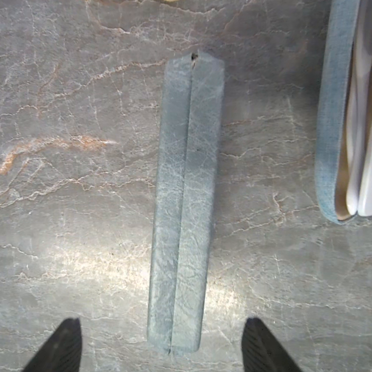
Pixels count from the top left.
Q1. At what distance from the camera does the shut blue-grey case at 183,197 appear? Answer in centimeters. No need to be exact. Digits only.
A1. 16

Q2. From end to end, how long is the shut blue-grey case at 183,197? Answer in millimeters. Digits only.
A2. 161

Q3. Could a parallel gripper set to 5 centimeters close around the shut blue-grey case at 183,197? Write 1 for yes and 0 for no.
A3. 1

